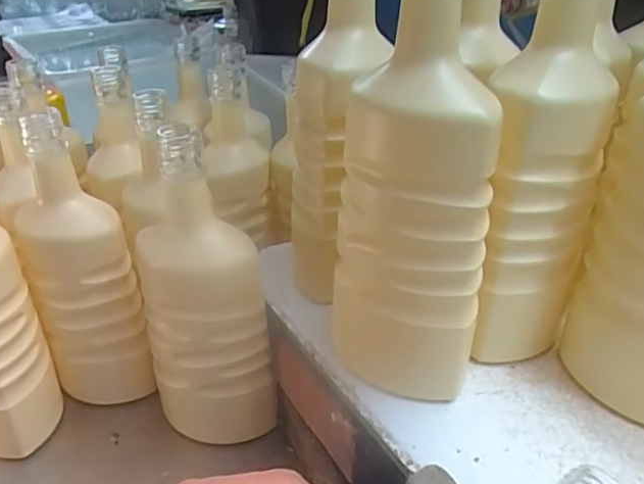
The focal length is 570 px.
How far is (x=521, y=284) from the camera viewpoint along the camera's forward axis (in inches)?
13.83

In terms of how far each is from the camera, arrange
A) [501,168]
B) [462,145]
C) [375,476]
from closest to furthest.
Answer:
[462,145], [501,168], [375,476]

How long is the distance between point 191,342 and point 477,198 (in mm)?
239

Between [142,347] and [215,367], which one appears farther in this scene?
[142,347]

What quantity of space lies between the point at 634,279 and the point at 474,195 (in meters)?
0.102

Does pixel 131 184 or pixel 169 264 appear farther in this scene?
pixel 131 184

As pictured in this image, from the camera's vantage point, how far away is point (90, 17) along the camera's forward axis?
1438 mm

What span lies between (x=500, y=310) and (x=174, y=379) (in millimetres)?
254

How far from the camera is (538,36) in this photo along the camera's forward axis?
0.330 meters

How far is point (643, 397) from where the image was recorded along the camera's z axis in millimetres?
330

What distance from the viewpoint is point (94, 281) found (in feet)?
1.480

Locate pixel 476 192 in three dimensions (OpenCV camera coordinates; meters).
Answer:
(0.077, -0.025, 0.292)

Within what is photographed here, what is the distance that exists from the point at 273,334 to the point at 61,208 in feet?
0.618

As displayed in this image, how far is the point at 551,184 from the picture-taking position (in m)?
0.328

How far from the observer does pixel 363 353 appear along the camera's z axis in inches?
14.22

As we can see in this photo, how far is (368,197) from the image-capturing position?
12.70 inches

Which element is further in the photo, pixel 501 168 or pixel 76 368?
pixel 76 368

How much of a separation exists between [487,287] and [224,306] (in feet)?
0.598

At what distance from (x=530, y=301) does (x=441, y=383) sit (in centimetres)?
7.6

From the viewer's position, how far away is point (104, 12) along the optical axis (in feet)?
4.938

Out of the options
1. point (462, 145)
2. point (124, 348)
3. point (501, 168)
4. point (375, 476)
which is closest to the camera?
point (462, 145)

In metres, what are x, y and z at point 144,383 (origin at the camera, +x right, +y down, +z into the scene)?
(-0.161, 0.128, 0.513)

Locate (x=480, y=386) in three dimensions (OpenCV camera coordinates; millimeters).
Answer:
(99, 91, 364)
